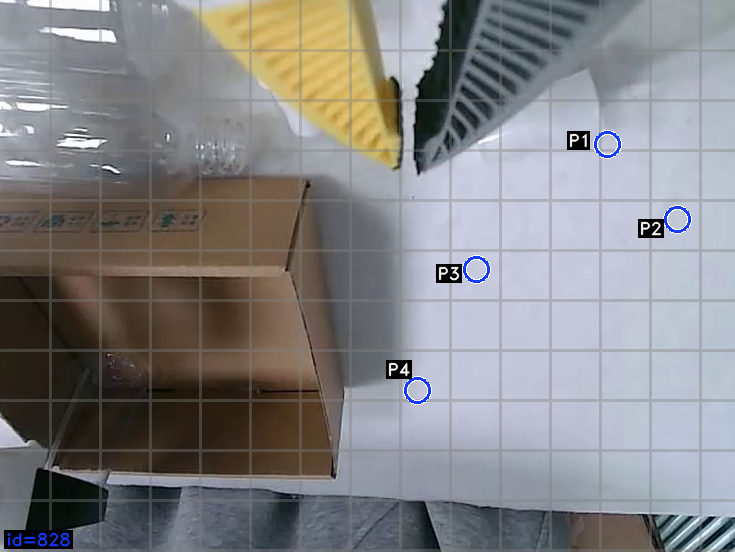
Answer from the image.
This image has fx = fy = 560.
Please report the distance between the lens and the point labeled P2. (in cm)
30 centimeters
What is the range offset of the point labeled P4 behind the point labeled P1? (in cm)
14 centimeters
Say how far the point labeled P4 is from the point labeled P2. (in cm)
21 centimeters
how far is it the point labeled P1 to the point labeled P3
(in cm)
10 centimeters
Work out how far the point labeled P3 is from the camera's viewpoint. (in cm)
33 centimeters
